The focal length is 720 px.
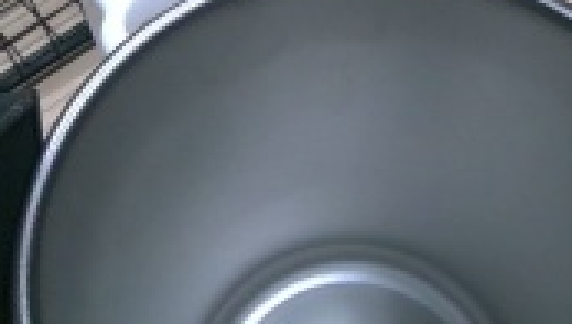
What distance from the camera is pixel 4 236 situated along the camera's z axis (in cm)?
8.4

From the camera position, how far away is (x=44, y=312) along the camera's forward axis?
86 mm

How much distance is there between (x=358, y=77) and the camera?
0.107 meters

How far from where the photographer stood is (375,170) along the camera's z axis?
0.384ft

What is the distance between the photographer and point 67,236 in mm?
90

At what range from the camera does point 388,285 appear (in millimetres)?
125

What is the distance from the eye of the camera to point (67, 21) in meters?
0.239

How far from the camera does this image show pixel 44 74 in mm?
227

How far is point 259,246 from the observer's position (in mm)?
120
